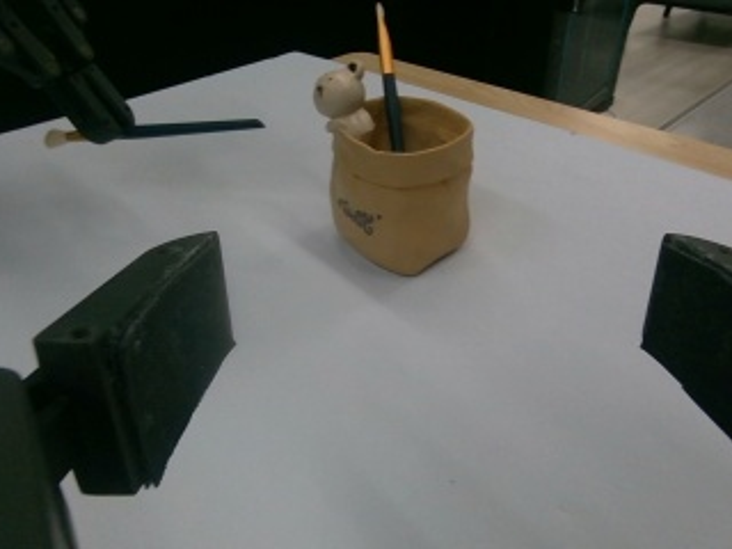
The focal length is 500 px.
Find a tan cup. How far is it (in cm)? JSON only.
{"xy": [399, 191], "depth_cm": 24.8}
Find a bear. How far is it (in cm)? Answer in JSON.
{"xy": [339, 88], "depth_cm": 24.8}
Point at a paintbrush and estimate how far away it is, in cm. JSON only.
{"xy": [392, 106], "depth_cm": 28.3}
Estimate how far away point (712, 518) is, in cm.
17.4
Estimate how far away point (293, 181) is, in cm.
37.5
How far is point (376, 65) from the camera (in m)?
0.653
